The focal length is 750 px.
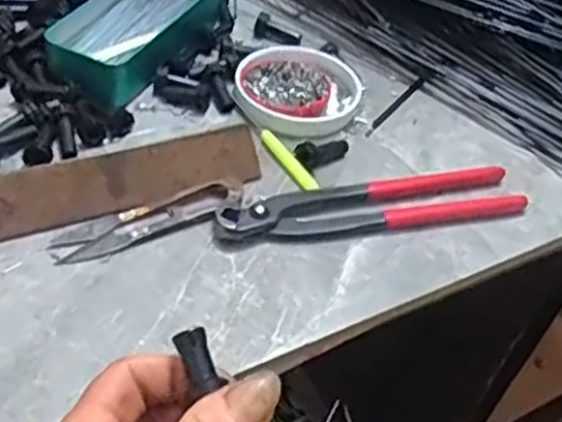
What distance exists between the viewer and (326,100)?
541 mm

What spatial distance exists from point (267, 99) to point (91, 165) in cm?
15.4

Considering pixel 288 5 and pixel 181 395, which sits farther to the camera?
pixel 288 5

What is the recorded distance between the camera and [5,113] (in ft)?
1.66

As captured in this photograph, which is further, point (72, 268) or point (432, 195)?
point (432, 195)

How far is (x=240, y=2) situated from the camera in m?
0.65

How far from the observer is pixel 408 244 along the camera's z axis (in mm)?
457

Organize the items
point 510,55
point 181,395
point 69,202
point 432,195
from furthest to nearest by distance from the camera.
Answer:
point 510,55
point 432,195
point 69,202
point 181,395

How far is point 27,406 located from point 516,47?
1.498 ft

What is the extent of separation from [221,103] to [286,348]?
0.690 ft

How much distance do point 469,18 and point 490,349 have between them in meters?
0.38

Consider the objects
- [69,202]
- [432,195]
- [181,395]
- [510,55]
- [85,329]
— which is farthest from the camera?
[510,55]

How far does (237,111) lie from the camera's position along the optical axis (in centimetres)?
53.0

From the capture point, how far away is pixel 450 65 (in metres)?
0.60

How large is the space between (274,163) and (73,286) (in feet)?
0.53

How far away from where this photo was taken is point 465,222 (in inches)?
18.82

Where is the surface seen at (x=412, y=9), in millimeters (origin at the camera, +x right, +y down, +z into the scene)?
(108, -166, 625)

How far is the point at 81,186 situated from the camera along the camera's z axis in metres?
0.44

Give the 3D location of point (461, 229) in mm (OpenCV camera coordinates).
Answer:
(112, 12, 472)

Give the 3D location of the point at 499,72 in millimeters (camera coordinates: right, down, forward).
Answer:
(171, -109, 598)

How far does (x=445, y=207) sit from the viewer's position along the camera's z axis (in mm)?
478

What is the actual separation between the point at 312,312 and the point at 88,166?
0.508 feet

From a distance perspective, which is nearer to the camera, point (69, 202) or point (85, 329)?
point (85, 329)
